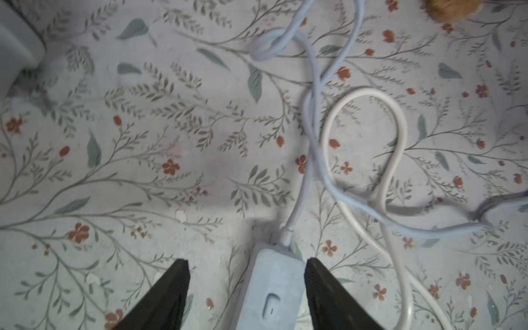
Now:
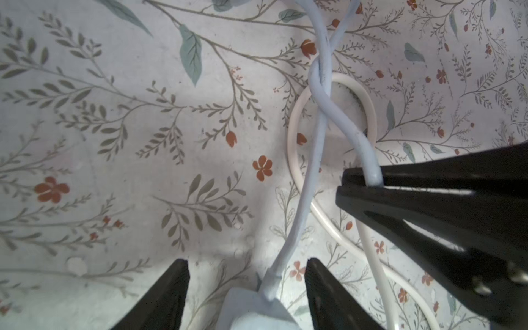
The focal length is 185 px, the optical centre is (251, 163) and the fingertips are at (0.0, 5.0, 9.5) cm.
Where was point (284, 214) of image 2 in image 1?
[319, 201]
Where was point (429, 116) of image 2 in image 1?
[466, 128]
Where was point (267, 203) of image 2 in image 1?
[305, 191]
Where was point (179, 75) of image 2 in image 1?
[246, 97]
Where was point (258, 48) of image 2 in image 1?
[302, 75]
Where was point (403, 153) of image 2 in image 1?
[435, 160]
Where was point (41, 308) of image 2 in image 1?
[161, 238]
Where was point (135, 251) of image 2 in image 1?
[214, 212]
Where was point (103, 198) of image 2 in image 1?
[197, 175]
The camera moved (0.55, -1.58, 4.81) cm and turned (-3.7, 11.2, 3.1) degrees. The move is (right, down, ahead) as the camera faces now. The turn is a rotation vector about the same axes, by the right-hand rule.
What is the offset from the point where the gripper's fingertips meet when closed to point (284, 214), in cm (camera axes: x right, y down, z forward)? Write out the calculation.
Match in image 1: (319, 201)
Lens distortion: small
Without the rotation = (319, 201) rotated by (3.7, -11.2, -3.1) degrees = (281, 185)
Shift in y = 185 - 214 = -29 px
Pixels from centre = 185 - 163 = 22 px
Depth = (focal length * move down - pixels from centre * move ahead) / shift = (185 * (-1.58) - 22 * 4.81) / (-29) = (-292.3 - 105.82) / (-29) = -398.12 / (-29) = 13.7 cm
Right of the camera ~ 2.5 cm
Down from the camera ~ 3.6 cm
Offset = (right, down, depth) - fingertips = (2.5, 3.6, 13.7) - (0.0, 5.0, 9.5) = (2.5, -1.4, 4.2) cm
Between the fingers? no
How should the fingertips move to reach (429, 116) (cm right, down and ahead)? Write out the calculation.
Match in image 1: (466, 128)
Lens distortion: small
Without the rotation = (466, 128) rotated by (3.7, -11.2, -3.1) degrees = (396, 114)
Shift in x = 396 - 429 = -33 px
Pixels from centre = 396 - 251 = 145 px
Depth = (focal length * move right - pixels from centre * move ahead) / shift = (185 * 0.55 - 145 * 4.81) / (-33) = (101.75 - 697.45) / (-33) = -595.7 / (-33) = 18.1 cm
Right of the camera ~ 17.6 cm
Down from the camera ~ -4.3 cm
Offset = (right, down, depth) - fingertips = (17.6, -4.3, 18.1) - (0.0, 5.0, 9.5) = (17.6, -9.3, 8.6) cm
Between the fingers? no
